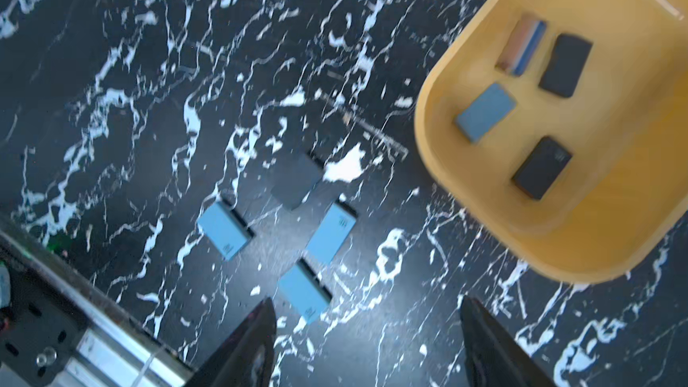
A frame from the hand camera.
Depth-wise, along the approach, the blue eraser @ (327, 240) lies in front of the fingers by 11.2 centimetres.
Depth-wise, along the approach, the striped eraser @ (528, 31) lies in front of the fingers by 17.2 centimetres.
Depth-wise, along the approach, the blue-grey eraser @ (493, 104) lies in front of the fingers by 15.2 centimetres.
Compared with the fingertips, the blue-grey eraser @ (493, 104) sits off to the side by 9.9 centimetres to the right.
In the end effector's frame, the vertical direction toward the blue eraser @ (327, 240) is down.
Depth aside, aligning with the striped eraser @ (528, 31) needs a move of 12.5 centimetres to the right and 7.7 centimetres up.
